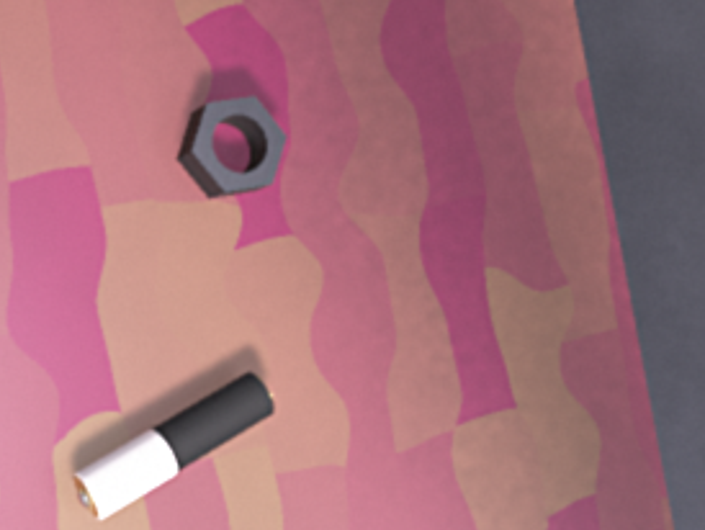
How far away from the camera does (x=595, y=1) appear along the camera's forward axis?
0.389 meters

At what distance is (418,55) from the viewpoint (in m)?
0.364

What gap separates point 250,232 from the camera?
0.341m

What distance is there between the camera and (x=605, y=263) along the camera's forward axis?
380 mm

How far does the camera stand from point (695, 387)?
389 mm

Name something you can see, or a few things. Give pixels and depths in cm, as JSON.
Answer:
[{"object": "battery", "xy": [173, 443], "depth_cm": 31.7}, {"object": "nut", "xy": [256, 135], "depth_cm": 33.8}]

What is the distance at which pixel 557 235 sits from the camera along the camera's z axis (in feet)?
1.231
